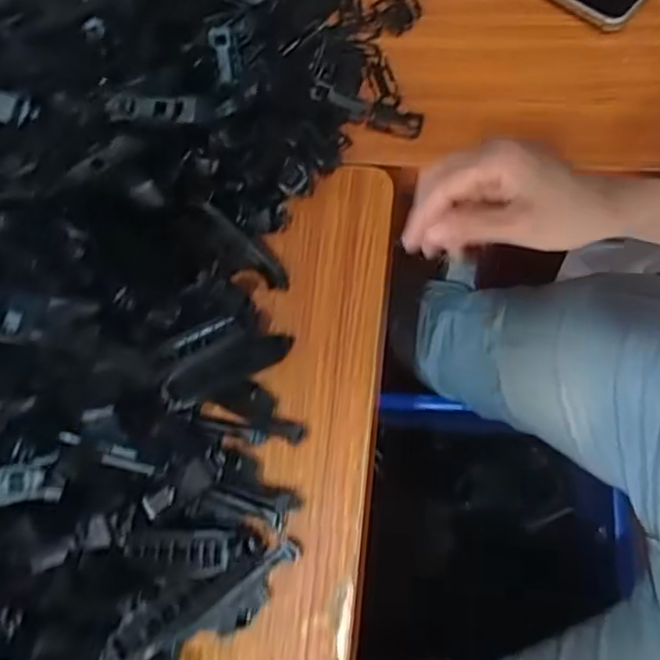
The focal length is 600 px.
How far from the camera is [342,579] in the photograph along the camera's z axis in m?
0.36

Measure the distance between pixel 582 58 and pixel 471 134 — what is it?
0.11m

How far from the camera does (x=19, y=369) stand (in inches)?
13.06

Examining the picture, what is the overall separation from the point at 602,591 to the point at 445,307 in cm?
35.0

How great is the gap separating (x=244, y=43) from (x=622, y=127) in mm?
280

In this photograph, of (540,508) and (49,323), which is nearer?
(49,323)

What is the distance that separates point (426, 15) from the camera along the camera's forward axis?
432mm

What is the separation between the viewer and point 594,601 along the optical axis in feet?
2.20

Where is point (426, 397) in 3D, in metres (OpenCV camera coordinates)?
(0.108, 0.066, 0.661)

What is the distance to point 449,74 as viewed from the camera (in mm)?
414

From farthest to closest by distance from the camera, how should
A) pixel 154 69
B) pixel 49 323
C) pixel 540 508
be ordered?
pixel 540 508 → pixel 154 69 → pixel 49 323

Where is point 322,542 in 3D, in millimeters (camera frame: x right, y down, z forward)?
(0, 112, 367)

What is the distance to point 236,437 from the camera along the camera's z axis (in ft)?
1.22

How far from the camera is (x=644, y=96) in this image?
0.38 metres

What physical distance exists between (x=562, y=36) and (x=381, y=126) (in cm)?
16.0

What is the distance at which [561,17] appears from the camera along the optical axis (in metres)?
0.41

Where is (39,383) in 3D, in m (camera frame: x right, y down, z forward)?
(-0.143, 0.021, 0.335)

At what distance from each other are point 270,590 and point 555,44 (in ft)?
1.33

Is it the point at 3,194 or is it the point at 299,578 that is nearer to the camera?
the point at 3,194

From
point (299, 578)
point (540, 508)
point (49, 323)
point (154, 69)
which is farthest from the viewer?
point (540, 508)

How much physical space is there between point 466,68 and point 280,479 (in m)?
0.31

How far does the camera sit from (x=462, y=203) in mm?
322

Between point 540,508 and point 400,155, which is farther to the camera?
point 540,508
